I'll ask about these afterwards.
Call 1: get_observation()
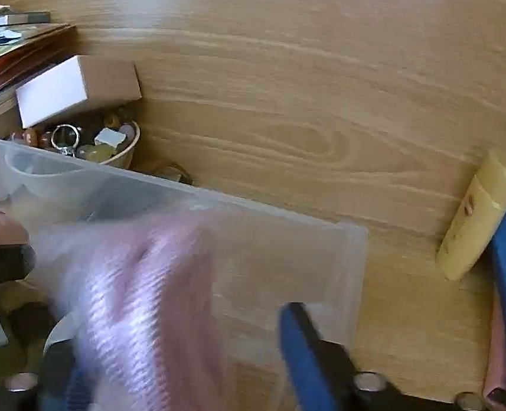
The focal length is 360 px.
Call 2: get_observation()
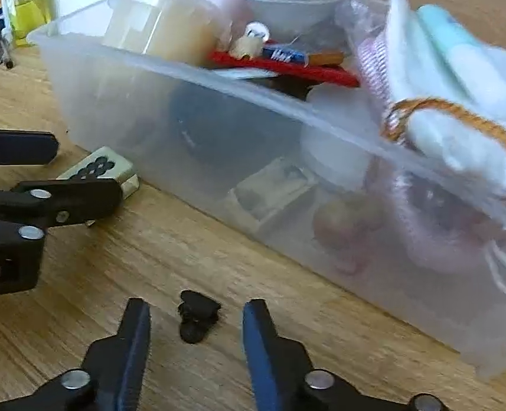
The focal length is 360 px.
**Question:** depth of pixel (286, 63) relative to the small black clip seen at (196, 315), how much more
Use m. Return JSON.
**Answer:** {"estimate_m": 0.041}

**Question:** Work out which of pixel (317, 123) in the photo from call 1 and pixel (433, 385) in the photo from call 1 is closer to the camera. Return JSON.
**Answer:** {"estimate": "pixel (433, 385) in the photo from call 1"}

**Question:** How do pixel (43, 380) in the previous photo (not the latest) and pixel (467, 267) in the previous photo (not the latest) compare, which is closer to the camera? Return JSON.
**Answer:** {"estimate": "pixel (43, 380) in the previous photo (not the latest)"}

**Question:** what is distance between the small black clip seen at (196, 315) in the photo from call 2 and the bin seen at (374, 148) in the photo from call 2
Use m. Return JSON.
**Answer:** {"estimate_m": 0.085}

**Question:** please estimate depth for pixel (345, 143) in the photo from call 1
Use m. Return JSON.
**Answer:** {"estimate_m": 0.274}

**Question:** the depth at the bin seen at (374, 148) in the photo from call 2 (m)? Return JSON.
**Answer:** {"estimate_m": 0.093}

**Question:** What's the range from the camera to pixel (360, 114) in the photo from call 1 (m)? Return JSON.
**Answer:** {"estimate_m": 0.258}

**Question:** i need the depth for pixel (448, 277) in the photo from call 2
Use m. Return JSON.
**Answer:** {"estimate_m": 0.109}

